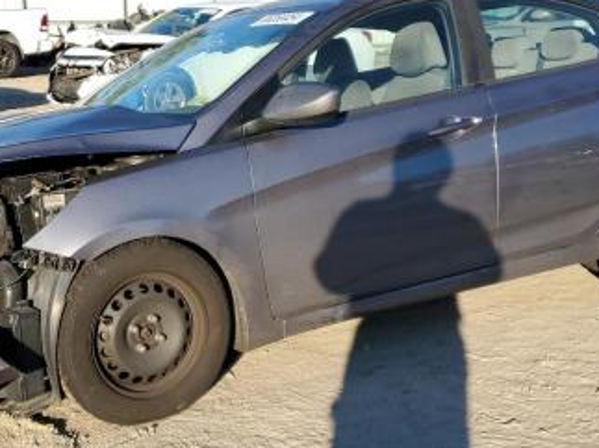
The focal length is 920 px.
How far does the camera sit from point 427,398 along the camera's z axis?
3.90 meters

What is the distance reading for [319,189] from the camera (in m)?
3.79

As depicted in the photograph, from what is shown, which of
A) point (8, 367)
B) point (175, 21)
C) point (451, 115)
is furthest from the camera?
point (175, 21)

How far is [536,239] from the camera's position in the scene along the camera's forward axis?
177 inches

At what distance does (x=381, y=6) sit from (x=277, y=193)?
110cm

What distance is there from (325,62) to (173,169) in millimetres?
932

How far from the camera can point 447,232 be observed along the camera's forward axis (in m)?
4.15

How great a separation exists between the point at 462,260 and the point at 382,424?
95 centimetres

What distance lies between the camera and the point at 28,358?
3388 millimetres

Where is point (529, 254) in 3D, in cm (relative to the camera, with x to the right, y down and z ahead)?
(110, 15, 449)

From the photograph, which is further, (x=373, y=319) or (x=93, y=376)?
(x=373, y=319)

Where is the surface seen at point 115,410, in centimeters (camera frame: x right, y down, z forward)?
(-71, 72, 354)

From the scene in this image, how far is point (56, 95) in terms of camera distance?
11.5m

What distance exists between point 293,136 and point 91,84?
6.90 metres

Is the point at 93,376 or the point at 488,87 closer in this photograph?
the point at 93,376

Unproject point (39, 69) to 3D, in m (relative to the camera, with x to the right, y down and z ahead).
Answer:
(-6.11, -3.65, 21.27)

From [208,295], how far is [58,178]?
2.63 ft

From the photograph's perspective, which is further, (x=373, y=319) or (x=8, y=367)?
(x=373, y=319)

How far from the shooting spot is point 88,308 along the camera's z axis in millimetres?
3395

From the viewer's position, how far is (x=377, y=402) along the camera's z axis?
3.86 meters

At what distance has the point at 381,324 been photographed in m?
4.68

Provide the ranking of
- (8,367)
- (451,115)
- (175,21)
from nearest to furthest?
(8,367), (451,115), (175,21)

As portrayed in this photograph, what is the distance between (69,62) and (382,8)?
32.9 feet
